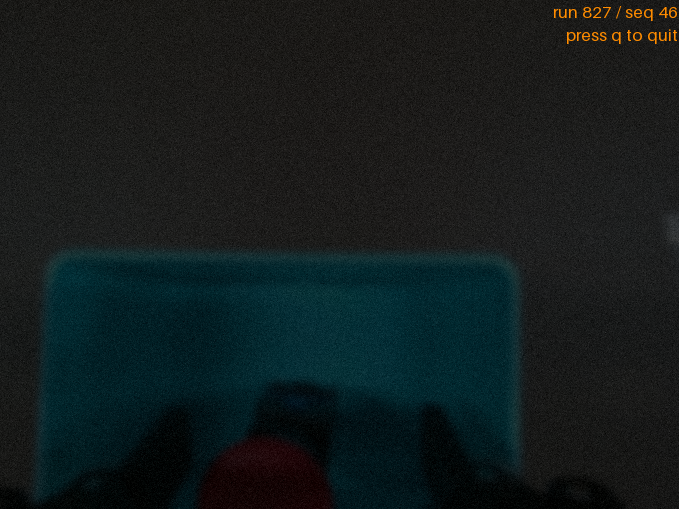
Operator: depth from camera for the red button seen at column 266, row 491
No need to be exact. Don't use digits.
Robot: One hundred eighteen millimetres.
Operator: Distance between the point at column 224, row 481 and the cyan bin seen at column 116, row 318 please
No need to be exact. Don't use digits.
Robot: Seventy-eight millimetres.
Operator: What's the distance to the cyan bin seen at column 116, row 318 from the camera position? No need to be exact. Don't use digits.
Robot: One hundred sixty-three millimetres.
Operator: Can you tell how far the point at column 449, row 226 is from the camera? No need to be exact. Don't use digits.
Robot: One hundred ninety-nine millimetres.
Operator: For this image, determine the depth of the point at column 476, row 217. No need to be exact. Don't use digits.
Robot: One hundred ninety-nine millimetres.
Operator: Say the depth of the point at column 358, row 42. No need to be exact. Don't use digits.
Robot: Two hundred seven millimetres.
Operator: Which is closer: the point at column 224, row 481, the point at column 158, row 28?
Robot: The point at column 224, row 481.
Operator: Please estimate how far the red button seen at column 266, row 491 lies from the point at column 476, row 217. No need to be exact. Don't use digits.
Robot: One hundred forty millimetres.
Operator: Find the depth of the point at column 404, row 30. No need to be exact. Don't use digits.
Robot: Two hundred six millimetres.
